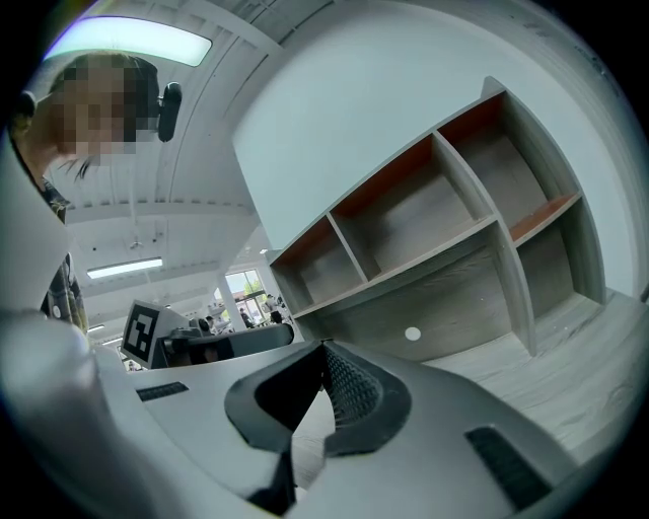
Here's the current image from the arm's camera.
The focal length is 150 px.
What's the range from the camera to the point at (355, 356)?
Answer: Estimated at 7.9 cm.
the camera and the point at (430, 227) less than 10 cm apart? Return a boolean.
Answer: false
Distance from the point at (319, 268) to the point at (351, 267)?
Answer: Around 12.9 cm, point to point.
Any idea how far the point at (430, 227) is from the point at (355, 356)?
Answer: About 41.5 cm, straight-line.
Give the 3D distance separating the point at (211, 167) and the point at (193, 193).
Answer: Around 44.5 cm, point to point.
Please tell me the depth of the point at (319, 268) as seen from the camera.
Answer: Depth: 58.0 cm.
Need the camera-distance difference: the point at (211, 167) minus the point at (351, 267).
Answer: About 85.4 cm.
What's the depth of the point at (328, 222) in this frame?
Answer: About 43.9 cm.
